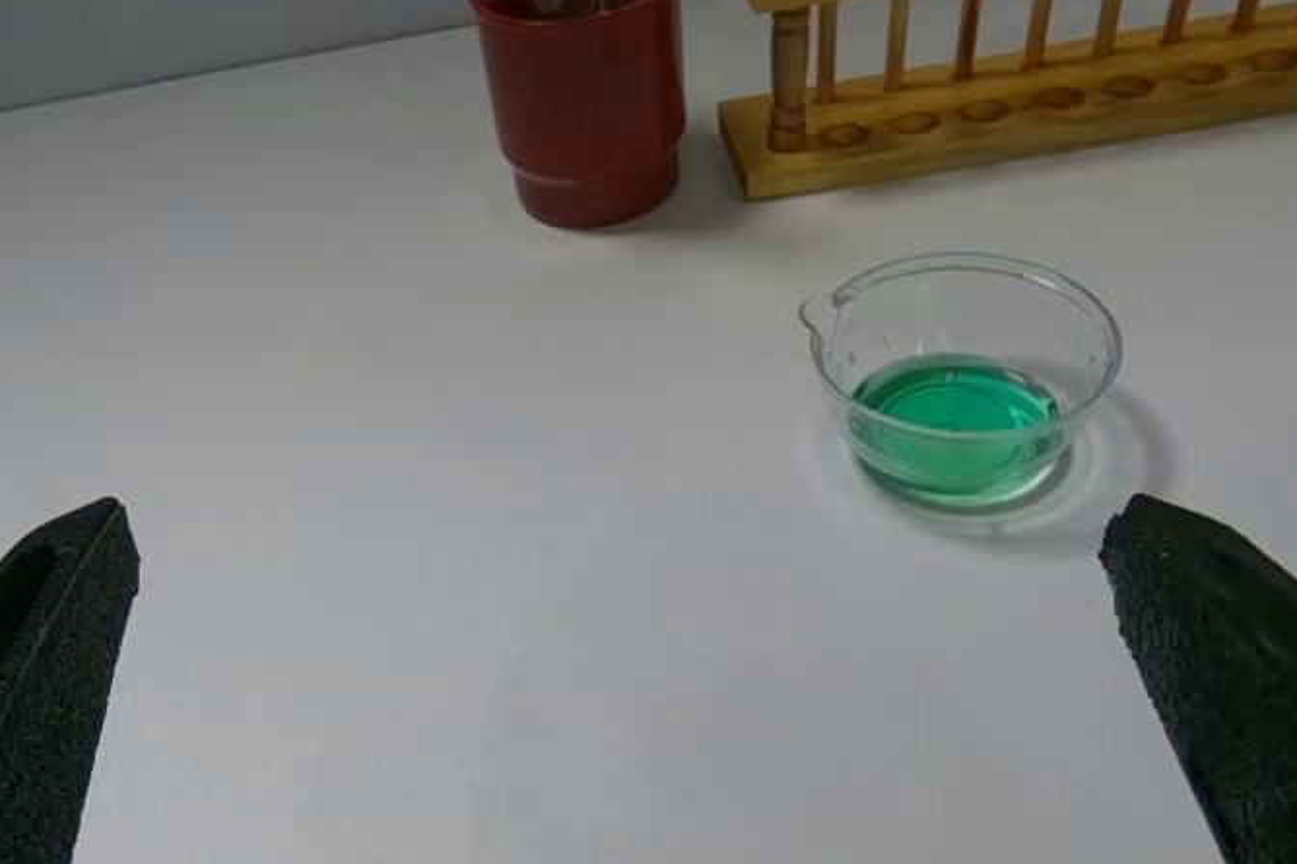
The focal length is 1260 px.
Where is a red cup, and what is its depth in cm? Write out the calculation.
Position in the image: (589, 105)
Opposite edges: (492, 98), (679, 70)
Apparent size = sqrt((679 - 492)^2 + (98 - 70)^2) = 189 px
True size: about 7.1 cm
Distance from the camera = focal length * true size / apparent size = 1260 * 7.1 / 189 = 47.3 cm
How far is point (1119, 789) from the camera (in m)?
0.306
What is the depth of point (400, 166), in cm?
55.4
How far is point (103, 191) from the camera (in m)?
0.580
